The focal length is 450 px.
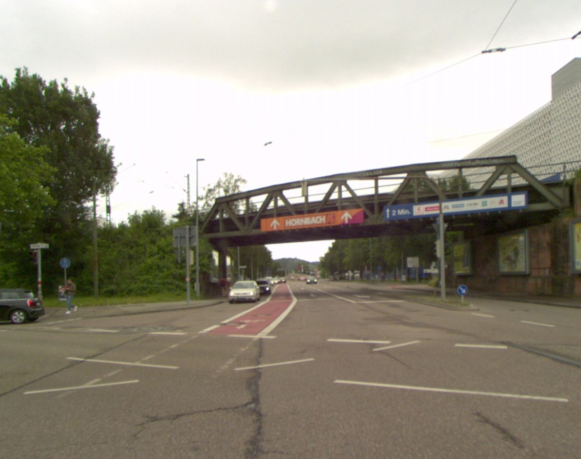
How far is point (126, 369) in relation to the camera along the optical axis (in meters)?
8.54

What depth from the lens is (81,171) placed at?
114ft

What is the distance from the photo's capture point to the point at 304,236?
39.8 meters

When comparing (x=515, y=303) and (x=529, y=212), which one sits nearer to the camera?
(x=515, y=303)

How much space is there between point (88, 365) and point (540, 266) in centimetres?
2563

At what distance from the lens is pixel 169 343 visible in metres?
11.9

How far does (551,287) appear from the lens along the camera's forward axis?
2483 centimetres

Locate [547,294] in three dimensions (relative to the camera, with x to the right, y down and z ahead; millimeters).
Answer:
(15140, 3853, 25120)

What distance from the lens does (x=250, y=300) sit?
92.3ft

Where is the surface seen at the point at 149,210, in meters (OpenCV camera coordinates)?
(-12.60, -1.52, 41.84)

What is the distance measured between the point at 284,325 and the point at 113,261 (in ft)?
73.9

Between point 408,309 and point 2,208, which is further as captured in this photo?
point 2,208

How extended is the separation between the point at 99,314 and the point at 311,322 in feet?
40.2

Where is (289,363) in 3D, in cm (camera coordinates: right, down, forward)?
(1, 262, 847)

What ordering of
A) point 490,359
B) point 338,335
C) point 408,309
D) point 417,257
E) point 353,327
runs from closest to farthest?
point 490,359 < point 338,335 < point 353,327 < point 408,309 < point 417,257

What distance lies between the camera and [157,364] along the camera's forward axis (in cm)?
879

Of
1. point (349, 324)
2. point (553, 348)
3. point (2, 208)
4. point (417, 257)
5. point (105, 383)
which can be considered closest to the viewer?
point (105, 383)

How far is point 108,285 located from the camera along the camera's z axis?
3221 cm

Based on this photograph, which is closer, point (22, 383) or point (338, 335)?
point (22, 383)

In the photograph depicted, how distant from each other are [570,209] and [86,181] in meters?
32.9

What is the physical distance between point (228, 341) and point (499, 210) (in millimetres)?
20965

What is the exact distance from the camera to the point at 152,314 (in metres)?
22.6

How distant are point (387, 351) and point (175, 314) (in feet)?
48.3
